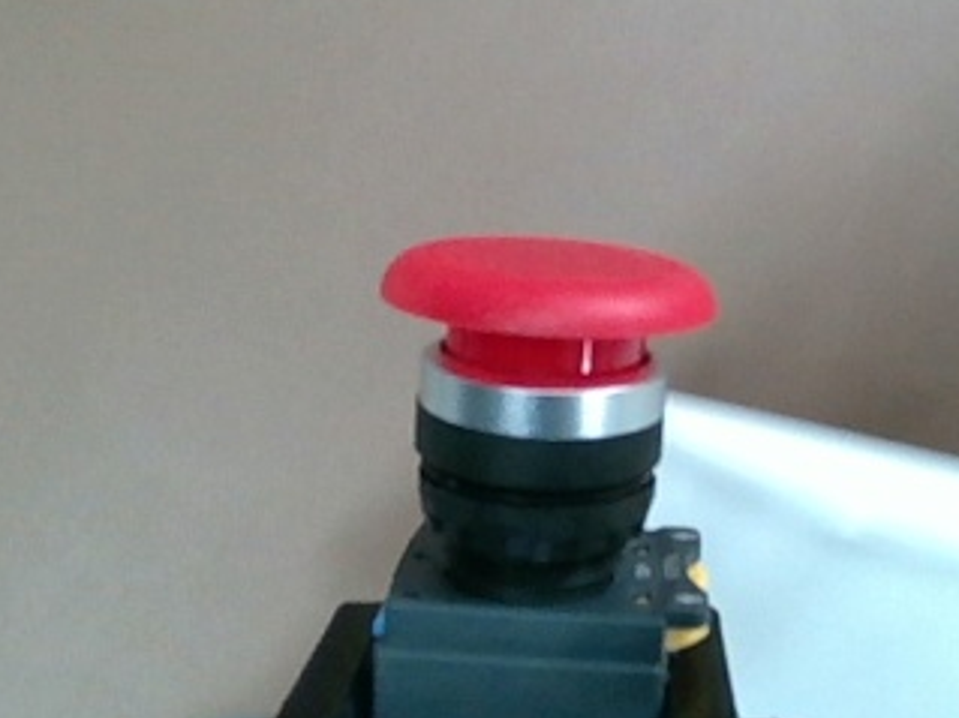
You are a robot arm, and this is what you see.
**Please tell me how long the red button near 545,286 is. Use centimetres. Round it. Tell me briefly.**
A ruler laid along the red button near 545,286 would read about 4 centimetres.

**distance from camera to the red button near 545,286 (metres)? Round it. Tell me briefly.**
In camera coordinates, the red button near 545,286 has a depth of 0.13 metres.

